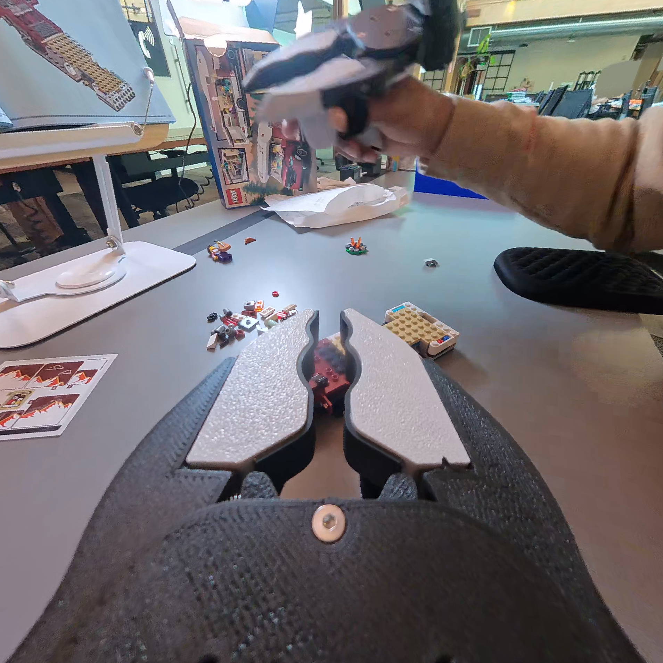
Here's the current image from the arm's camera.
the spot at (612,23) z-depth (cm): 465.6
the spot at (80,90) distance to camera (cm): 27.3
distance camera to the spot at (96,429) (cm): 20.2
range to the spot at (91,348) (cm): 26.8
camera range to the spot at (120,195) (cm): 130.0
